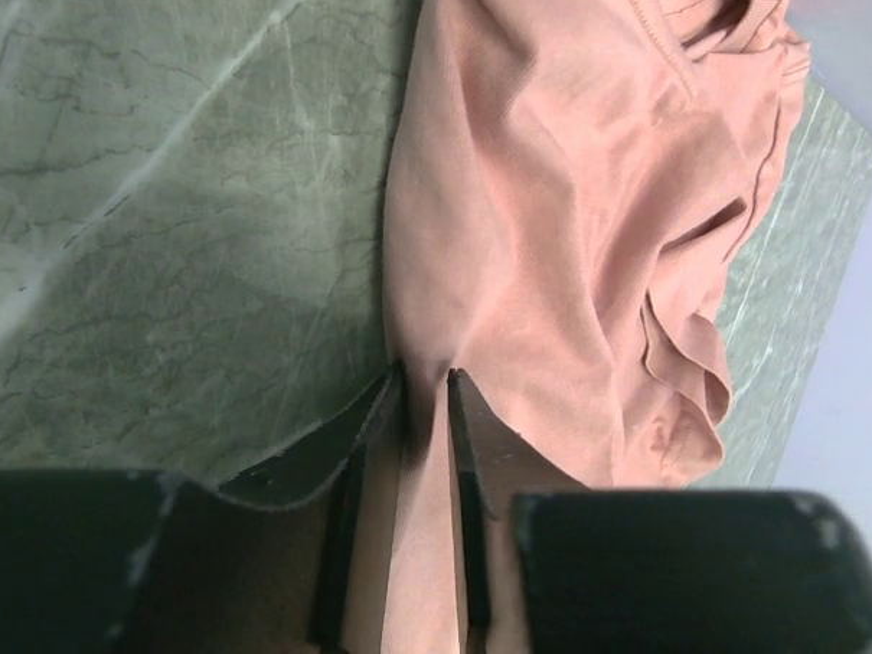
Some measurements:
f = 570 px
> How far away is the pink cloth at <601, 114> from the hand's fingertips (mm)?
88 millimetres.
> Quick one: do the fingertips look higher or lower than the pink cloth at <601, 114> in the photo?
Lower.
